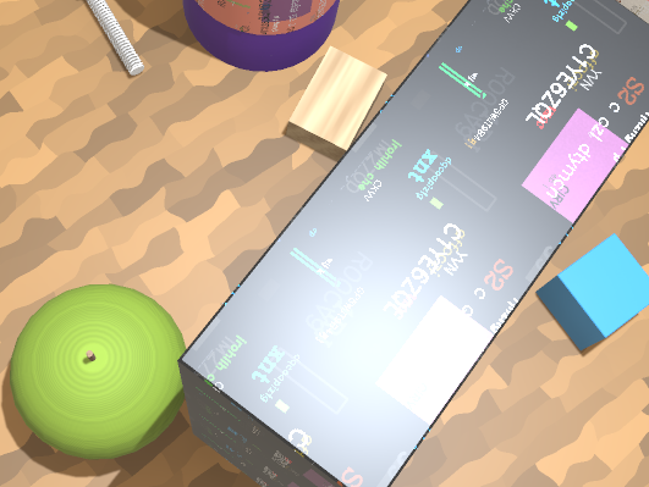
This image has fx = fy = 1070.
The front-to-back separation from the box seen at (x=425, y=237) back to the bolt seen at (x=106, y=18) is 8.6 in.
Between point (x=29, y=360) and the block seen at (x=335, y=104), the more distant from the lens is the block seen at (x=335, y=104).
The actual distance between the bolt seen at (x=106, y=18) and the box seen at (x=425, y=237) is close to 10.8 in.
The distance between the lens and point (x=86, y=335) is 16.3 in.
The z-distance from the camera to point (x=115, y=463) is 18.4 in.
